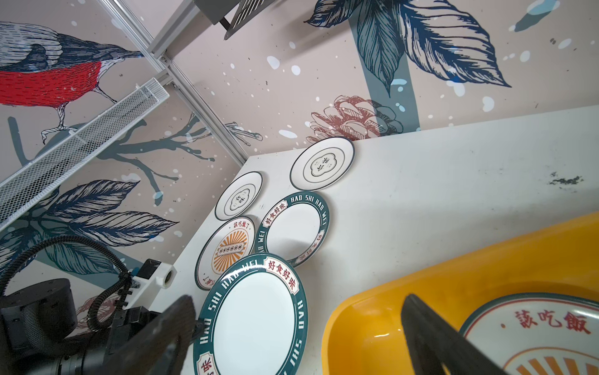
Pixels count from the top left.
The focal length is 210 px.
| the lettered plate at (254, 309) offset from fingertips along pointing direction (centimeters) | 14.1 |
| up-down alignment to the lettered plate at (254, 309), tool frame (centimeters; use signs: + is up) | -20.8 |
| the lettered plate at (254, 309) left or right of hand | left |
